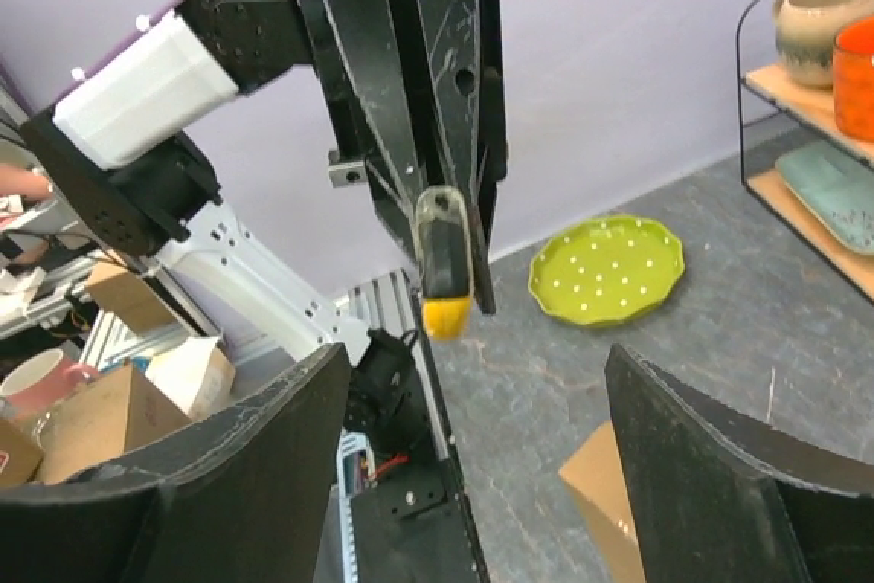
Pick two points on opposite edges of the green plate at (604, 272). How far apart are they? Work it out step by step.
True size ≈ 19.4 cm
Edge pixels: (530, 279), (684, 262)
Apparent size = √((684 - 530)² + (279 - 262)²) = 155 px
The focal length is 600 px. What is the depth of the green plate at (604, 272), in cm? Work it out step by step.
Depth = focal length × true size / apparent size = 600 × 19.4 / 155 = 75.1 cm
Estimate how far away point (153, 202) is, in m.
0.461
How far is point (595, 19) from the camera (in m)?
0.779
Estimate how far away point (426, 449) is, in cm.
64.6
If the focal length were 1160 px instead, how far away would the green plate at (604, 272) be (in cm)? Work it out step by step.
Depth = focal length × true size / apparent size = 1160 × 19.4 / 155 = 145.2 cm
